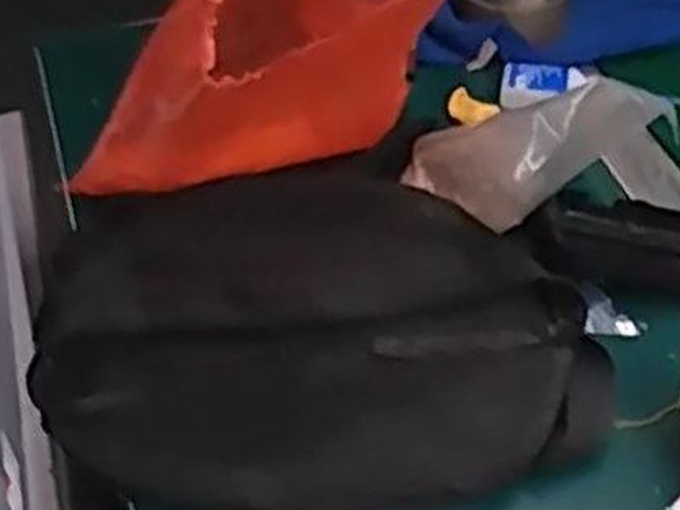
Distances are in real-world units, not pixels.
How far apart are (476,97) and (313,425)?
31.6cm

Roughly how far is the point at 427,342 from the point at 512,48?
1.005ft

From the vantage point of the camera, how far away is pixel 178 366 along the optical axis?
1.884 feet

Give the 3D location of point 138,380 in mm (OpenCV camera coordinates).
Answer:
(-109, 68, 571)

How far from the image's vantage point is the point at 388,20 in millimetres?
536

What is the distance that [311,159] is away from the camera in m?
0.68

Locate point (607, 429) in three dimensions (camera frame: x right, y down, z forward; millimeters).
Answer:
(138, 90, 550)

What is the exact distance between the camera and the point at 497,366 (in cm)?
54.6

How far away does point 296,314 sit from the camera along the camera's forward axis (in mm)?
590

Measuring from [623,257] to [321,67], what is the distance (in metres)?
0.22

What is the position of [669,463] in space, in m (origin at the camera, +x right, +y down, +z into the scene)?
(0.169, 0.107, 0.545)

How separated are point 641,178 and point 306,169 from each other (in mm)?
222

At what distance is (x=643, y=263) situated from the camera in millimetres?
640

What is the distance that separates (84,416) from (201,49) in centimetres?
20.4

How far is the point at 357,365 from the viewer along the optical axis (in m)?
0.55

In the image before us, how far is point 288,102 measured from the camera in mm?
580

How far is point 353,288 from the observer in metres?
0.60
